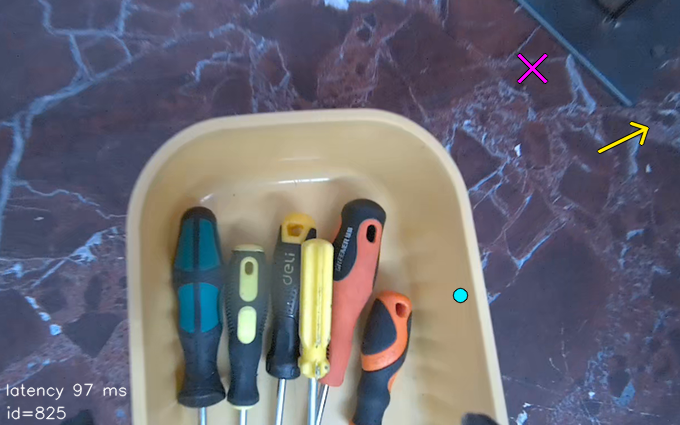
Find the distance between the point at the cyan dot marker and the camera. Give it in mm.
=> 204
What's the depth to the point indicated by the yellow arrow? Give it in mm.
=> 330
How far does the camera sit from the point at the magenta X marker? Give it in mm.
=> 313
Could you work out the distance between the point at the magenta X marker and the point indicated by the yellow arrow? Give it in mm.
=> 96
